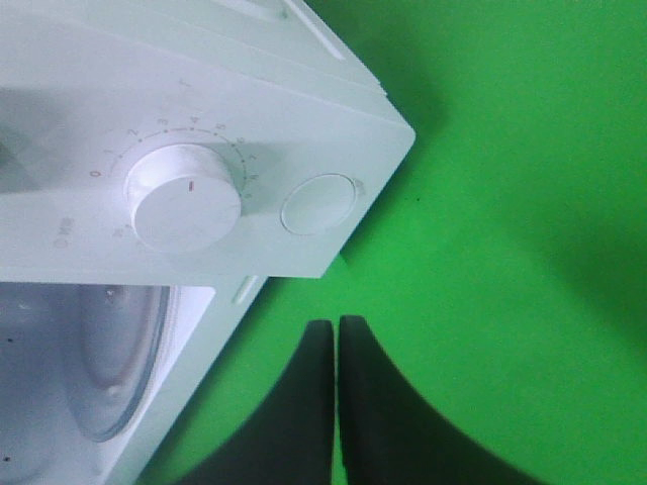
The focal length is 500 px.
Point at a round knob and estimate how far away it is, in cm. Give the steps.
Pixel: (183, 198)
Edge pixels: (158, 148), (202, 248)
Apparent size = sqrt((202 - 158)^2 + (248 - 148)^2) = 109 px
Real size ≈ 3.8 cm
Distance = focal length * real size / apparent size = 500 * 3.8 / 109 = 17.4 cm
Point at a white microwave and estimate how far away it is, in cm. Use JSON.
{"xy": [252, 80], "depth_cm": 16.4}
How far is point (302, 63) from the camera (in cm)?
20.4
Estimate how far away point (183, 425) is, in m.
0.377
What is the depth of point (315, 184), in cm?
20.2
